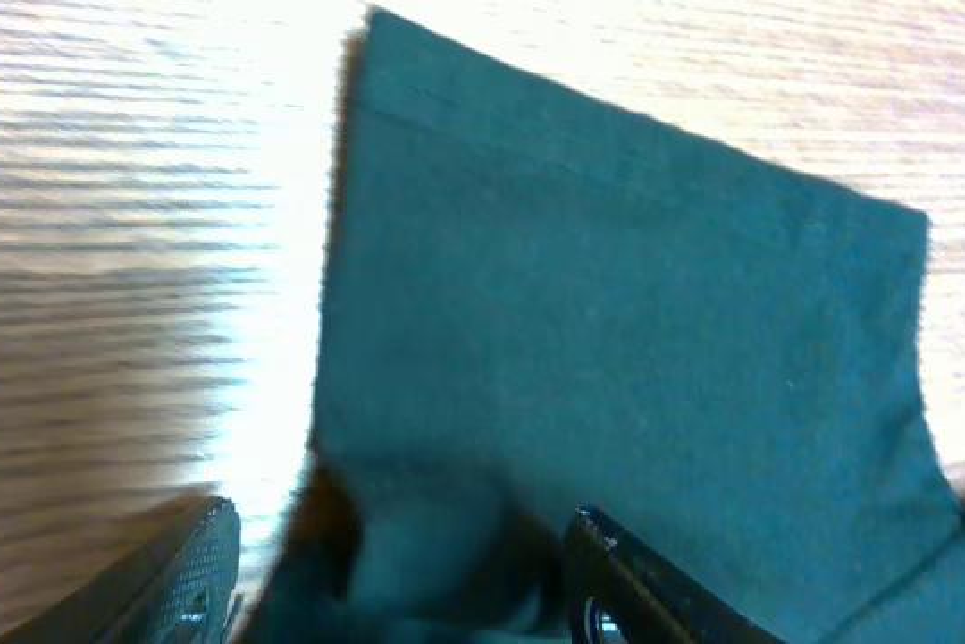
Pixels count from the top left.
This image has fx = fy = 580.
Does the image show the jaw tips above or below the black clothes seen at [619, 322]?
Below
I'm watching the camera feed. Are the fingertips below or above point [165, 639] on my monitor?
Above
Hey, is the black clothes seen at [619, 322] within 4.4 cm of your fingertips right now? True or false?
False
